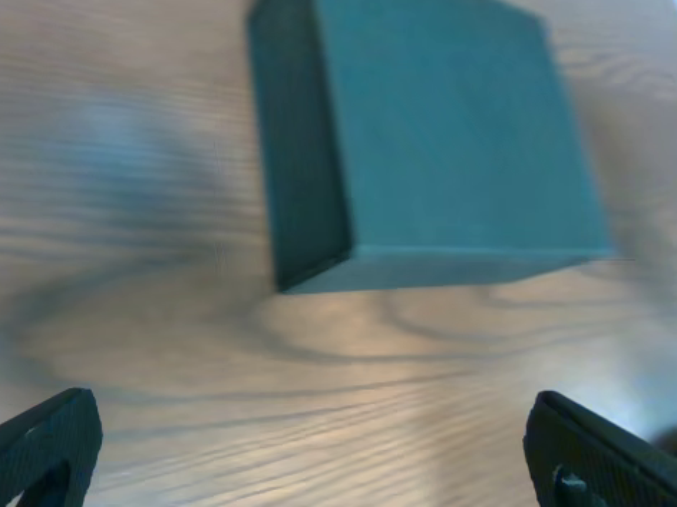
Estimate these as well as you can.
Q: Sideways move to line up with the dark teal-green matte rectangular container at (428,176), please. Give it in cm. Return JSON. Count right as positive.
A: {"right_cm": 5.7}
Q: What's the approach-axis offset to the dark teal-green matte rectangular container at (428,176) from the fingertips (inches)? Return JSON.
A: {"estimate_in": 5.8}
